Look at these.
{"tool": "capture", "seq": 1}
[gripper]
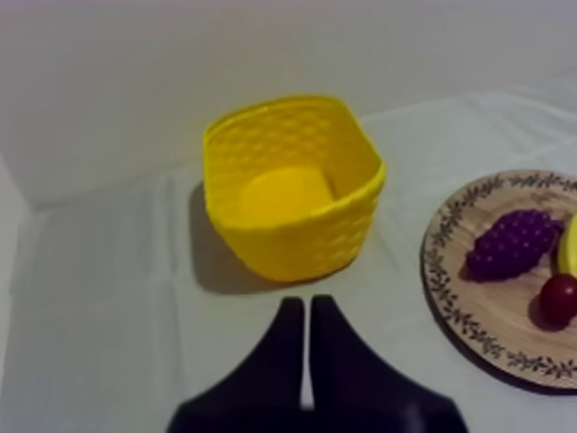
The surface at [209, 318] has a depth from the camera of 19.3 inches.
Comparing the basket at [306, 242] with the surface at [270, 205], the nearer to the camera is the basket at [306, 242].
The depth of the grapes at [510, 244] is 17.2 inches.
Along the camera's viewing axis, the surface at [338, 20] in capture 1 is 24.7 inches out.
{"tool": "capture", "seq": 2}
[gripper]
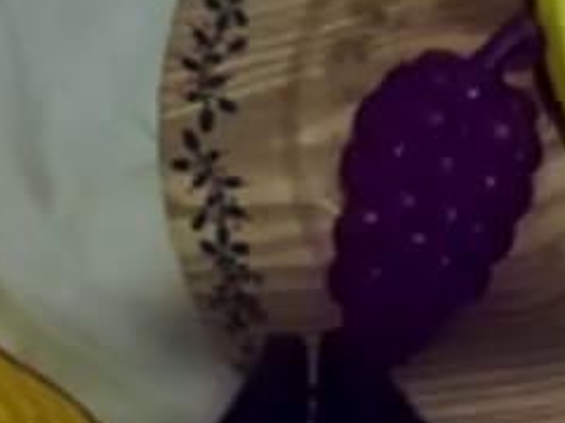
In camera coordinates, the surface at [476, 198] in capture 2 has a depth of 11.8 inches.
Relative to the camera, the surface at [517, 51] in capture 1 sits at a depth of 28.3 inches.
